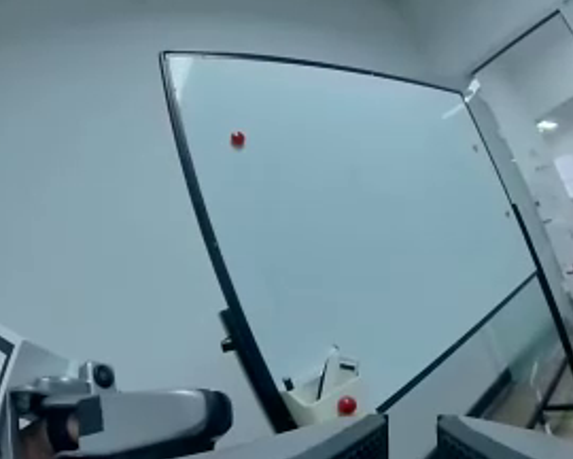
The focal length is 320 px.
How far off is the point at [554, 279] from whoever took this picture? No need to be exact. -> ~181 cm
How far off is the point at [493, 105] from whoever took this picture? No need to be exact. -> ~228 cm
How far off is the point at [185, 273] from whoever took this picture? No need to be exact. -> ~140 cm
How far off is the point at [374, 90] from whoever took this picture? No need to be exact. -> ~99 cm
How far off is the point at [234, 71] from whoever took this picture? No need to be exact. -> ~79 cm
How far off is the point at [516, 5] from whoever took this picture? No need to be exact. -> ~176 cm
